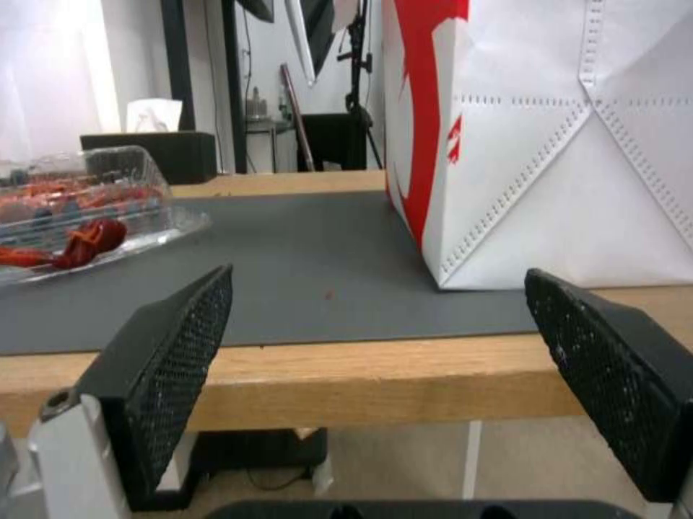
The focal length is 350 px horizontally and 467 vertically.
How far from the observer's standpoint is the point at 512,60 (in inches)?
8.30

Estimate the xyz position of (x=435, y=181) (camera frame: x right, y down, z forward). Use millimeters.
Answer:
(60, -41, 240)

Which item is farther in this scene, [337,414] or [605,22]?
[605,22]

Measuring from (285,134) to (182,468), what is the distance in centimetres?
154.5

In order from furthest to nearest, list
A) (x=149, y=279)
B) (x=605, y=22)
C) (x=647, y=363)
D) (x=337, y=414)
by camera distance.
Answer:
(x=149, y=279) → (x=605, y=22) → (x=337, y=414) → (x=647, y=363)

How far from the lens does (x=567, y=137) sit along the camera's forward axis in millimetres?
224

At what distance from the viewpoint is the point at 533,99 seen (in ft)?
0.71

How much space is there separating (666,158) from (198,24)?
1.17 m

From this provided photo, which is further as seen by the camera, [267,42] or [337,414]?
[267,42]

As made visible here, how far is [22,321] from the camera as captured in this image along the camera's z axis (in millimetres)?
231

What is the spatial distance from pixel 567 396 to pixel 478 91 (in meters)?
0.14

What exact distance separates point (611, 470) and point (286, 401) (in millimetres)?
1336

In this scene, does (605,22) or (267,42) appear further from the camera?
(267,42)

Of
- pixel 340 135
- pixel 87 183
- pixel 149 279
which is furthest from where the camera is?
pixel 340 135

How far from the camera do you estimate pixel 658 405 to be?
0.07 meters

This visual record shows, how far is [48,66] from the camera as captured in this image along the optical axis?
732 mm

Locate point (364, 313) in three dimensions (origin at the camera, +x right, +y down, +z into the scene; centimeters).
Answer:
(1.0, 2.5, 22.6)

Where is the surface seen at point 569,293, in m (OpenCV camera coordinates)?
(0.063, 0.007, 0.099)

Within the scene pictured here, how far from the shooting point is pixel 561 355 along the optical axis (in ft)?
0.33

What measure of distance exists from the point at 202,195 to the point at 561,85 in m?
0.54

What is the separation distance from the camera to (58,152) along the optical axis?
2.531 feet

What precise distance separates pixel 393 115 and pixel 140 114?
25.47 inches

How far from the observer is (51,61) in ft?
2.39
